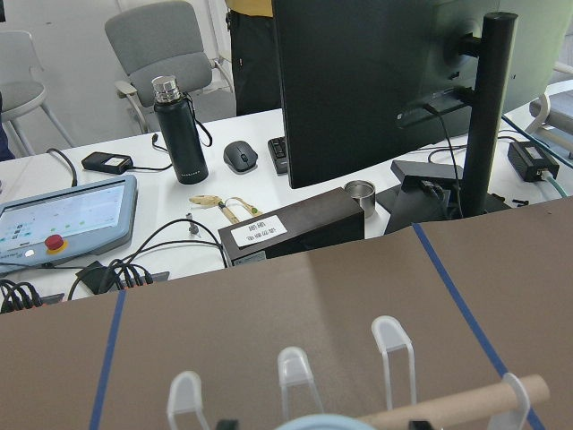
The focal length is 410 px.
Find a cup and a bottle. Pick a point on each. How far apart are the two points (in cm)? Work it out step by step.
Cup: at (361, 190), depth ~ 75.4 cm
Bottle: at (174, 107), depth ~ 81.1 cm
Offset across the image ~ 39.3 cm
Depth offset = 81.1 - 75.4 = 5.7 cm
Straight-line distance = sqrt(offset across the image**2 + depth offset**2) = sqrt(39.3**2 + 5.7**2) = 39.7 cm
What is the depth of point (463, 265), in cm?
50.2
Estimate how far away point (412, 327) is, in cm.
44.5
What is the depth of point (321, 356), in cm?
43.2
